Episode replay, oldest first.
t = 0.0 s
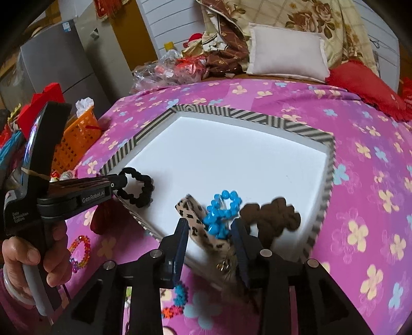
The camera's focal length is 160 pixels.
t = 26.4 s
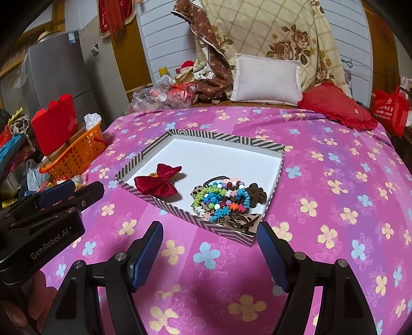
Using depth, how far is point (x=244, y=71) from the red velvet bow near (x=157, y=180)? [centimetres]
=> 87.1
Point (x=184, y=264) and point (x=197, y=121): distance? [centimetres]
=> 49.8
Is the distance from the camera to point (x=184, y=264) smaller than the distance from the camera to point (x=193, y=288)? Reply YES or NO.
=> NO
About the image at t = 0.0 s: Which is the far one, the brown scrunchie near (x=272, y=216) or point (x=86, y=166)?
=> point (x=86, y=166)
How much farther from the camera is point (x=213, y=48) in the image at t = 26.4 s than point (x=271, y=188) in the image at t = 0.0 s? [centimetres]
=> 50.0
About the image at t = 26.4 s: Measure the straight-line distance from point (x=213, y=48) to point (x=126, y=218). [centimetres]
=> 97.2
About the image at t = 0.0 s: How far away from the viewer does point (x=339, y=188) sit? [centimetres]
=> 15.6
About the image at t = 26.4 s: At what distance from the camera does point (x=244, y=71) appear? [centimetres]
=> 76.0
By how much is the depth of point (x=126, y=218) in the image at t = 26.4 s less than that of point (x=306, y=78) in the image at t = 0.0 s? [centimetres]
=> 19.8
